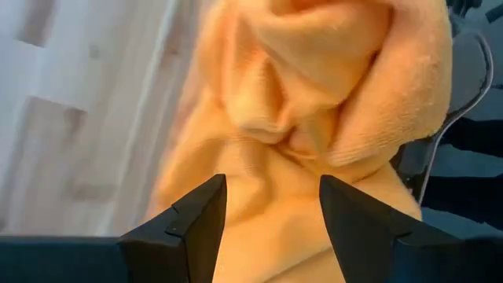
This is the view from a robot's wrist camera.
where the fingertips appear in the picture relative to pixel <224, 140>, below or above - below
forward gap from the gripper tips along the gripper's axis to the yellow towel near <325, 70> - 2.1 cm
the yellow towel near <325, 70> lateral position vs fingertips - right by 2.2 cm
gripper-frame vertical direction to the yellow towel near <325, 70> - up
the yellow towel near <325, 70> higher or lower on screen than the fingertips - higher
